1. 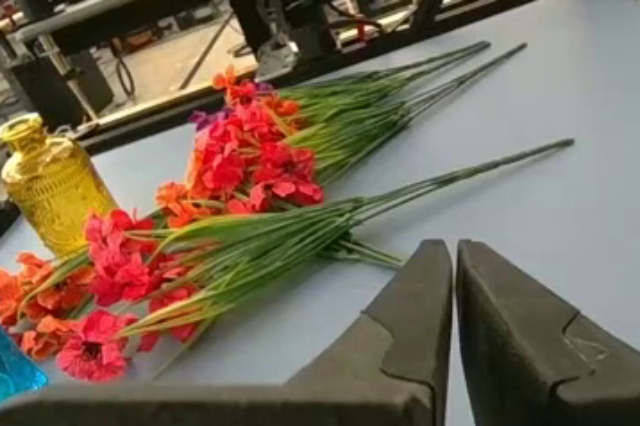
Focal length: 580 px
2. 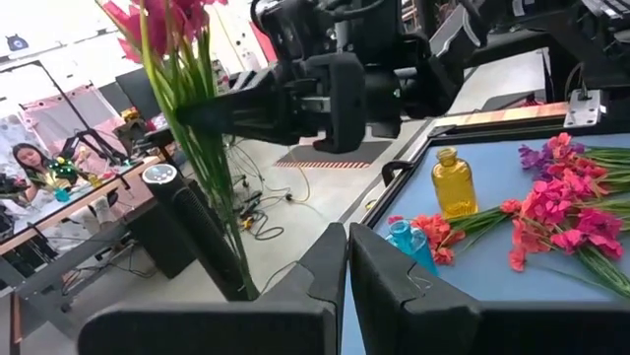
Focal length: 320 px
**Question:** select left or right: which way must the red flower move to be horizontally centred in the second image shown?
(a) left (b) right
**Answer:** (a) left

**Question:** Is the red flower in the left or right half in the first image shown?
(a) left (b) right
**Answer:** (a) left

